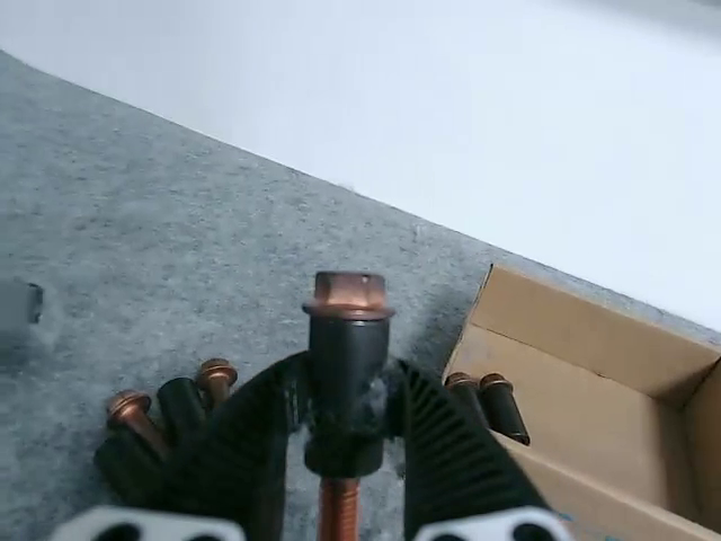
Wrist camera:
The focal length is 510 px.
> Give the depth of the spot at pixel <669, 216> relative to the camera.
The distance between the lens and the spot at pixel <669, 216> is 41 centimeters.
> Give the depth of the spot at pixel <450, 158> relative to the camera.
The distance between the lens and the spot at pixel <450, 158> is 45 centimeters.
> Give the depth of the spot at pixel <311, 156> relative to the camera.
The distance between the lens and the spot at pixel <311, 156> is 50 centimeters.
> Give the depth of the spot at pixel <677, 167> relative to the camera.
The distance between the lens and the spot at pixel <677, 167> is 39 centimeters.
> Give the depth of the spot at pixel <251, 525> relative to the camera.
The distance between the lens and the spot at pixel <251, 525> is 7 centimeters.
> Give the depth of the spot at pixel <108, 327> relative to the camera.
The distance between the lens and the spot at pixel <108, 327> is 28 centimeters.
